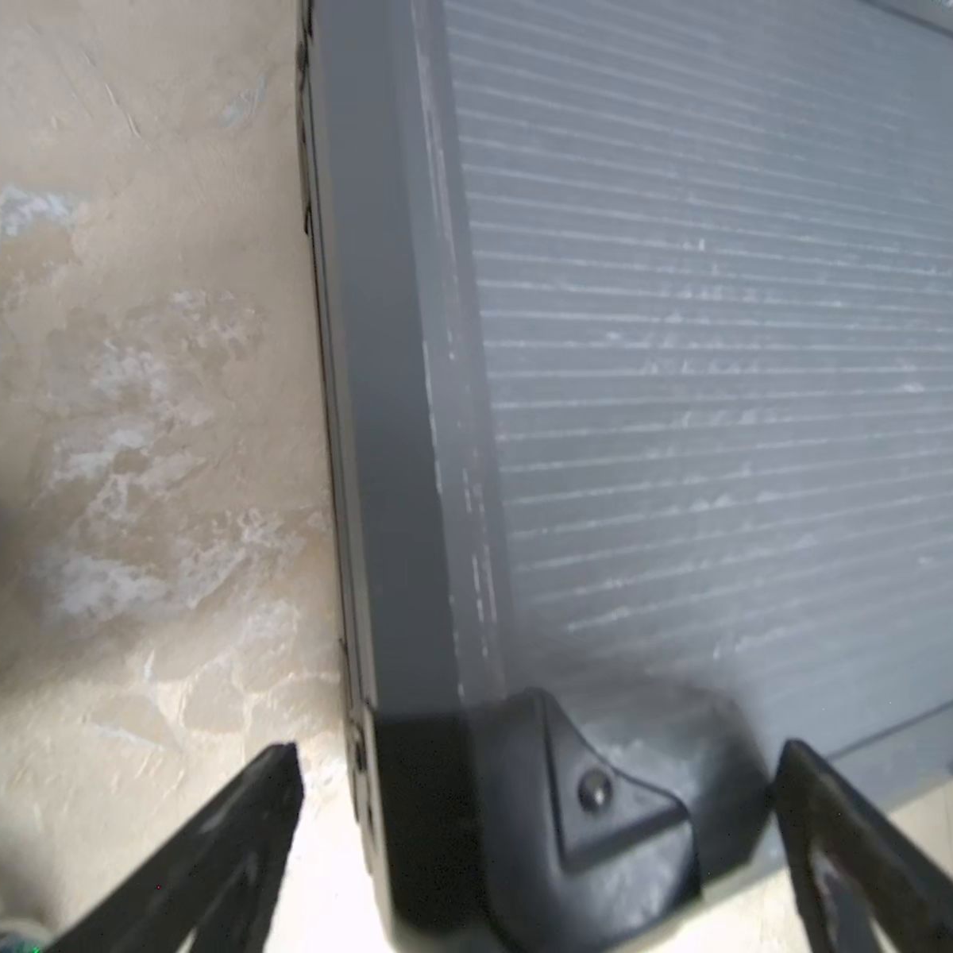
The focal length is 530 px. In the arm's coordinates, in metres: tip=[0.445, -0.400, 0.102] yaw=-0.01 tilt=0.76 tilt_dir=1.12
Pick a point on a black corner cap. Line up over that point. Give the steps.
Black corner cap: at (592, 793)
Going straight down, the gripper lands at: (536, 764)
Offset right in the image ≈ -0.001 m
Offset up in the image ≈ 0.002 m
Image right, in the arm's axes = (cos(yaw), sin(yaw)) = (cos(-0.01), sin(-0.01)) = (1.000, -0.010)
Image up, in the arm's axes = (-sin(yaw), cos(yaw)) = (0.010, 1.000)
Move = offset right × image right + offset up × image up = -0.001 × (1.000, -0.010) + 0.002 × (0.010, 1.000) = (-0.001, 0.002) m
Target = tip + move = (0.445, -0.400) + (-0.001, 0.002) = (0.444, -0.398) m
Distance to move = √((-0.001)² + 0.002²) = 0.002 m
Lined up to begin with (within 0.02 m)? 0.002 < 0.02, so yes
